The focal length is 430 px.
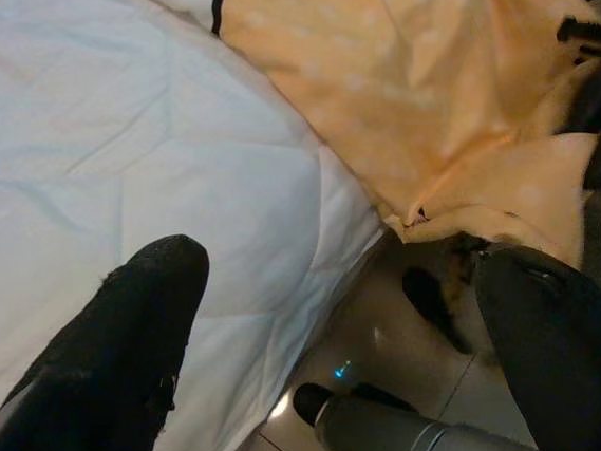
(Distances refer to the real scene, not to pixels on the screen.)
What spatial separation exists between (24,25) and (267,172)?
185 mm

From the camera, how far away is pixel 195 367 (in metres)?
0.248

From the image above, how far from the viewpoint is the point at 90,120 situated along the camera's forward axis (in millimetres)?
259

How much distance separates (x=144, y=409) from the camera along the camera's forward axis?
7.0 cm

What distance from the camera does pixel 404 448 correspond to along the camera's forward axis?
0.313m

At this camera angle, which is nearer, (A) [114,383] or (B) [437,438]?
(A) [114,383]

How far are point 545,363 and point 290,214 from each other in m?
0.200

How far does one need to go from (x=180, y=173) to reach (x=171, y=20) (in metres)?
0.107

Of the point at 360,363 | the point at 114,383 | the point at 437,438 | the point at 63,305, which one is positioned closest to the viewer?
the point at 114,383

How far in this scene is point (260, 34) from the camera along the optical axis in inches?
10.31

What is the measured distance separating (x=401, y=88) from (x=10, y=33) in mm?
252

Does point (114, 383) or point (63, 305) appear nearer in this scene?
point (114, 383)

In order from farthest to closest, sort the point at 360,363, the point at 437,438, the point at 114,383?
the point at 360,363, the point at 437,438, the point at 114,383

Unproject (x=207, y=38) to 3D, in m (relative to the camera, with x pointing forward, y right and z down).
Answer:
(0.277, -0.060, -0.120)

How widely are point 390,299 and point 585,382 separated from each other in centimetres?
79.8

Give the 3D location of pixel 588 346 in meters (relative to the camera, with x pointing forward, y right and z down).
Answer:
(0.068, 0.045, 0.019)

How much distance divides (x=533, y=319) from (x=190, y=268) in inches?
2.66

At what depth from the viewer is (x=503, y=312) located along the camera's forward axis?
0.089 metres

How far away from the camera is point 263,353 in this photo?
0.275 metres

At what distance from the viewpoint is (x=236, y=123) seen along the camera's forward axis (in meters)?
0.263

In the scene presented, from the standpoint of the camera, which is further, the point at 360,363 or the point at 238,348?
the point at 360,363

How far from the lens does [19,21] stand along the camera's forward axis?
28.0cm

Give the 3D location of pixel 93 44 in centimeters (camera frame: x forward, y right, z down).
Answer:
(27.4, -13.1, -11.4)
